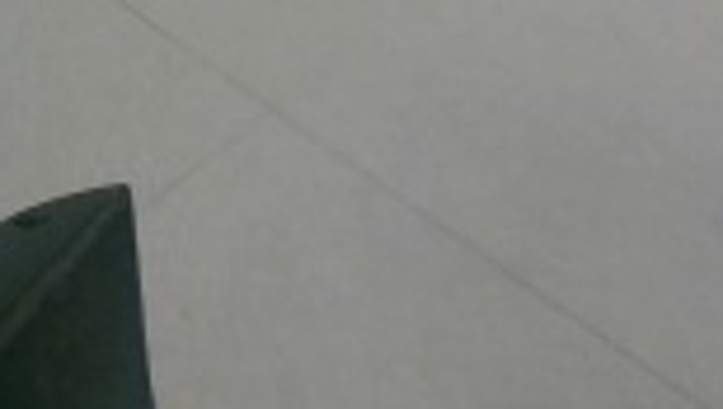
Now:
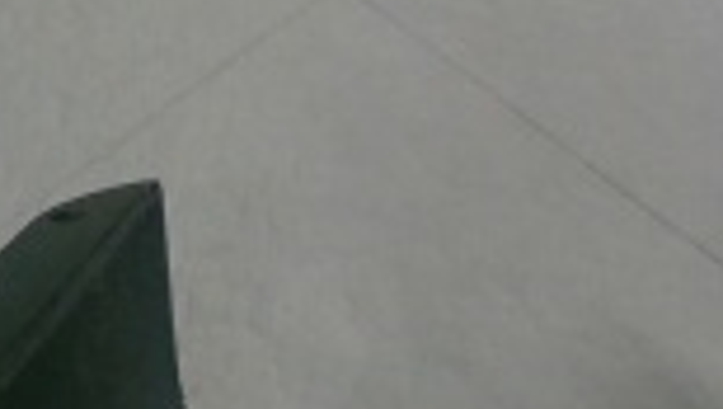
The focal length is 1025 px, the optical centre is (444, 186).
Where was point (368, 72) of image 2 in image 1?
[296, 188]
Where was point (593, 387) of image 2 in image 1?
out of view
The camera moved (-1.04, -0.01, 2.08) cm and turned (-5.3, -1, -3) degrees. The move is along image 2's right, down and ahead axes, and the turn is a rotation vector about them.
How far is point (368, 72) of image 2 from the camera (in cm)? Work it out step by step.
Match in image 1: (296, 188)
Lens distortion: small
Without the rotation = (296, 188) rotated by (5.3, 1, 3) degrees = (316, 86)
Disparity in x = 316 - 368 = -52 px
Pixels from centre = 316 - 444 = -128 px
Depth = (focal length × move right - pixels from centre × move ahead) / disparity = (1025 × (-1.04) - (-128) × 2.08) / (-52) = (-1066 - (-266.24)) / (-52) = -799.76 / (-52) = 15.4 cm
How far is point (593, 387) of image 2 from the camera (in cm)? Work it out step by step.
Match in image 1: out of view, so can't triangulate
Depth ≈ 12.9 cm
